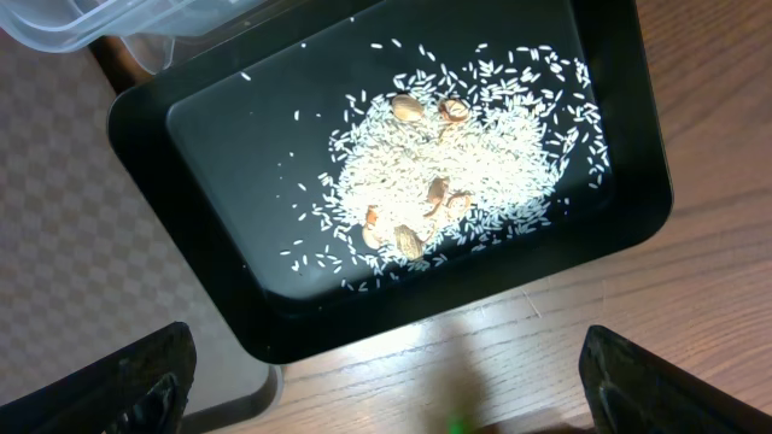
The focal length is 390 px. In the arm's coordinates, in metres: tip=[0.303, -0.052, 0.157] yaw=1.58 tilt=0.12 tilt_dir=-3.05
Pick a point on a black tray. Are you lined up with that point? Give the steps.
Black tray: at (205, 128)
Where the gripper would land: (386, 192)
Gap right in the image ≈ -0.113 m
Gap up in the image ≈ 0.041 m
Image right, in the arm's axes = (cos(yaw), sin(yaw)) = (cos(1.58), sin(1.58)) = (-0.009, 1.000)
Image up, in the arm's axes = (-sin(yaw), cos(yaw)) = (-1.000, -0.009)
Move = gap right · image right + gap up · image up = -0.113 · (-0.009, 1.000) + 0.041 · (-1.000, -0.009) = (-0.040, -0.113) m
Goal = tip + move = (0.303, -0.052) + (-0.040, -0.113) = (0.263, -0.165) m
Length of the move = √((-0.040)² + (-0.113)²) = 0.120 m
Lined up (within 0.02 m)? 0.120 ≥ 0.02, so no
